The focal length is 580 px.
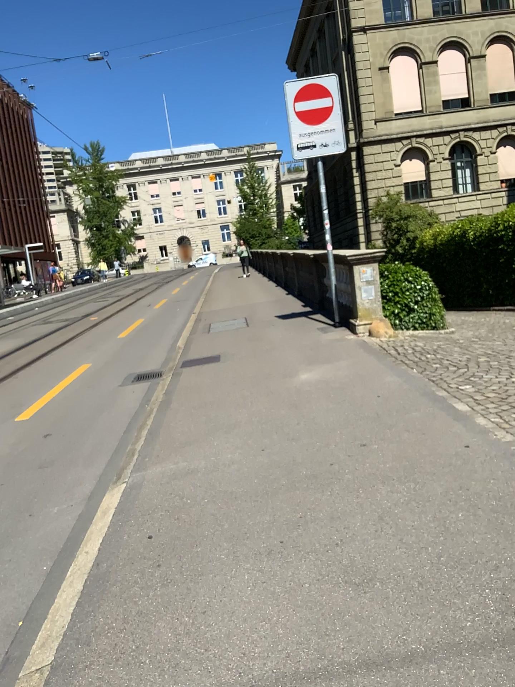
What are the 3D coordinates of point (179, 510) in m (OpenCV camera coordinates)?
(-0.44, 0.95, 3.23)

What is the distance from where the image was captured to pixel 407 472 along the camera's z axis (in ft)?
10.6

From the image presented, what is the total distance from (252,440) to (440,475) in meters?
1.43

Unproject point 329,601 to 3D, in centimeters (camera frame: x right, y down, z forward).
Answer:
(28, 101, 223)

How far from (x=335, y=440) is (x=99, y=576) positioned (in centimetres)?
180

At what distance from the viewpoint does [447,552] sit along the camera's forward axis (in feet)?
7.98

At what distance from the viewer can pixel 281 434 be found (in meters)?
4.15

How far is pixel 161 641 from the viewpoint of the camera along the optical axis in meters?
2.17

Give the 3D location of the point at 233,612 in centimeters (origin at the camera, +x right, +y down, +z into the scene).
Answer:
(-10, 106, 227)

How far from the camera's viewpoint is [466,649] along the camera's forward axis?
1885mm

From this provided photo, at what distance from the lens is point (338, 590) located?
2293 mm

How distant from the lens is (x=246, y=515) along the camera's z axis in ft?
10.0

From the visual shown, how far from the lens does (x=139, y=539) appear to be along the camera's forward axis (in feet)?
9.76

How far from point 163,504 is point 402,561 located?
1462mm

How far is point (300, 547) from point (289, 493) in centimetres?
58

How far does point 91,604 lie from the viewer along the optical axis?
98.3 inches
